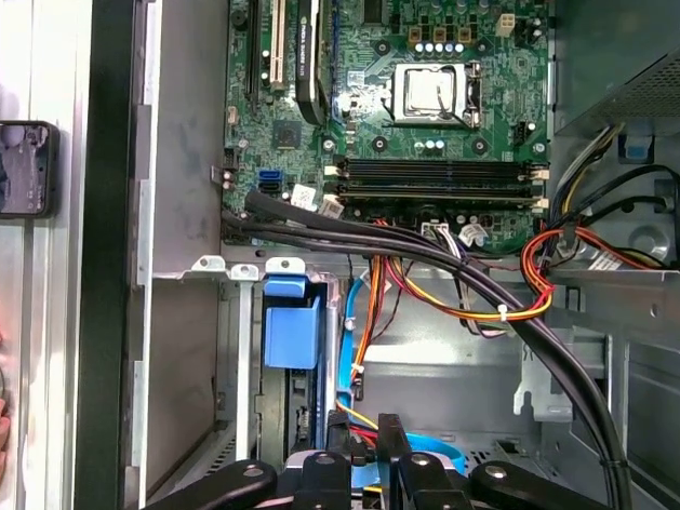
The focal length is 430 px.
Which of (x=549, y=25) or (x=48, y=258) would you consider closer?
(x=549, y=25)

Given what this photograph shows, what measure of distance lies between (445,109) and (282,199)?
13.7cm

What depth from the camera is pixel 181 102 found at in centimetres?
26.0

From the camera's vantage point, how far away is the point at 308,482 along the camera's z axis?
0.096 m

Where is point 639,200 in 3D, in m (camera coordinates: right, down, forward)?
(0.225, -0.041, 0.319)

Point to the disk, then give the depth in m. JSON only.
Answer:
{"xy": [292, 323], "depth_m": 0.184}

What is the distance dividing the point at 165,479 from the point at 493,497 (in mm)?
198

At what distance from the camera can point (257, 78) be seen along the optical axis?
0.329 m

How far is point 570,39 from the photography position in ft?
1.002

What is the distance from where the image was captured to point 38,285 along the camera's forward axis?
35.5 cm

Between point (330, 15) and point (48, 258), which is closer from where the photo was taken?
point (330, 15)

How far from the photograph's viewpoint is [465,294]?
0.267 meters

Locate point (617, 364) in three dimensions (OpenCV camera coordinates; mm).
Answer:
(145, 57, 220)

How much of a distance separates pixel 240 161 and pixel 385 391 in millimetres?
212

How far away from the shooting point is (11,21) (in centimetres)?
36.4

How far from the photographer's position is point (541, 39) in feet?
1.058

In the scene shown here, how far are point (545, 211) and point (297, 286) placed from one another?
8.70 inches

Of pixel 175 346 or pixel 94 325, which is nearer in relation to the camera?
pixel 94 325
